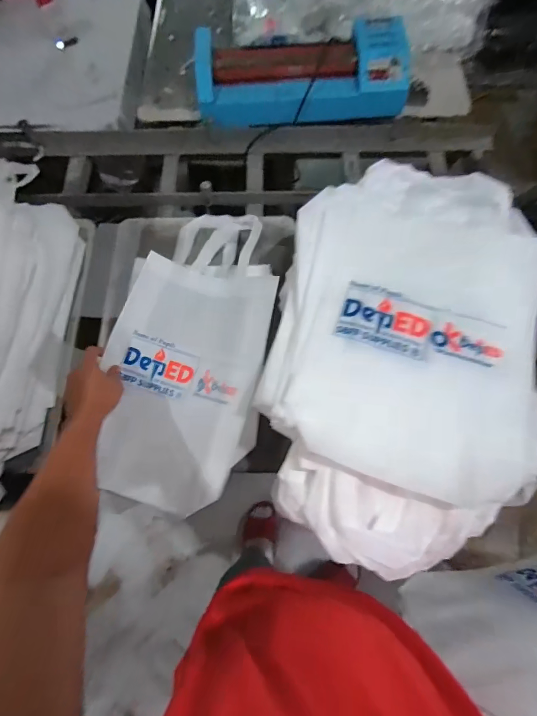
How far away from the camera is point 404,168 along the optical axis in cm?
64.8

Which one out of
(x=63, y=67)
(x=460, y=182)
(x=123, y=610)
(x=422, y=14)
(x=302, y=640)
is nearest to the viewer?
(x=302, y=640)

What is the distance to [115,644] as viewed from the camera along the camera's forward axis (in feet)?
4.124

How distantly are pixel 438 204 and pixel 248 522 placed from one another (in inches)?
45.85

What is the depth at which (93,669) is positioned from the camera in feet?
4.060

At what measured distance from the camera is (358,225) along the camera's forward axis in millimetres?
601

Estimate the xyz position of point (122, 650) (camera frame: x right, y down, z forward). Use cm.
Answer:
(-51.0, 101.9, 125.0)

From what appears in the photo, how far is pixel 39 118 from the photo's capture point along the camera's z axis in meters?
0.941

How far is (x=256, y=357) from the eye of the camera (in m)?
0.602

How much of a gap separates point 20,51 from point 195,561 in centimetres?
170.0

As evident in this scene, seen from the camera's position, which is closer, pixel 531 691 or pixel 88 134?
pixel 531 691

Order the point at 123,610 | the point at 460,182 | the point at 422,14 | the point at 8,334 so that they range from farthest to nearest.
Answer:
the point at 123,610
the point at 422,14
the point at 460,182
the point at 8,334

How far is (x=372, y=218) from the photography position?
1.983 feet

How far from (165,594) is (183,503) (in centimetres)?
96.9

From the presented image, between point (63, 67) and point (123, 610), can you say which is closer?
point (63, 67)

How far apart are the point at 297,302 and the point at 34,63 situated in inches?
45.38

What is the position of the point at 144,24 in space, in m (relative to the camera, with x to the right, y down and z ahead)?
(-0.383, -1.030, 1.109)

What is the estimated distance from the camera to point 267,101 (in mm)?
873

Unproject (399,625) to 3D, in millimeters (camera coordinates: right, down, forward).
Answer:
(172, 351, 471)

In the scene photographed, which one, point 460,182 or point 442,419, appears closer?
point 442,419

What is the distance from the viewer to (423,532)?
1.460ft

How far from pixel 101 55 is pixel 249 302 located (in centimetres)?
98.0

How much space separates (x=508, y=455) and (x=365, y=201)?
1.441ft
